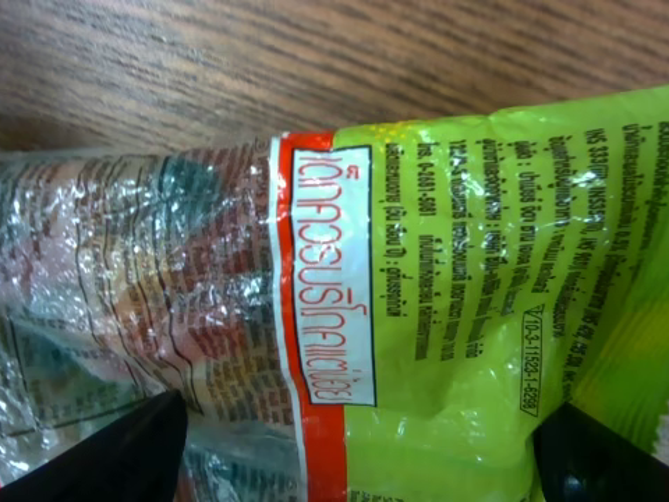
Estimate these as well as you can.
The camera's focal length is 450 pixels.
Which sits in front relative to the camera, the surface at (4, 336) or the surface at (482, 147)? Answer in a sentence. Depth-wise, of the surface at (4, 336) and the surface at (482, 147), the nearer is the surface at (482, 147).
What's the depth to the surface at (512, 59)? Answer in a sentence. The distance between the lens and the surface at (512, 59) is 87 mm.
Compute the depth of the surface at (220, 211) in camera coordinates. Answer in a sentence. The surface at (220, 211) sits 77 mm from the camera.
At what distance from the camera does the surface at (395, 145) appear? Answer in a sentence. The image puts the surface at (395, 145) at a depth of 69 mm.
